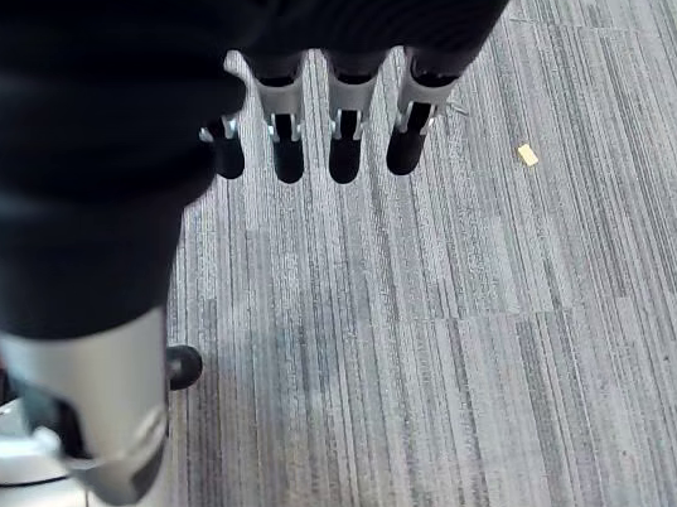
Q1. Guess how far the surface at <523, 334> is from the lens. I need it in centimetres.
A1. Approximately 56.8 cm.

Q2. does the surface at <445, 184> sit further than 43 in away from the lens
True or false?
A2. False

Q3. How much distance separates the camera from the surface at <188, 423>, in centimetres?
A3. 46.7 cm, roughly.

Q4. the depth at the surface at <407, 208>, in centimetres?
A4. It's about 58.8 cm away.

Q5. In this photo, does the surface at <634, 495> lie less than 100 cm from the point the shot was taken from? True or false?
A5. True

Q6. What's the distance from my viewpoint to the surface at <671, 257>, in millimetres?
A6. It's 645 mm away.

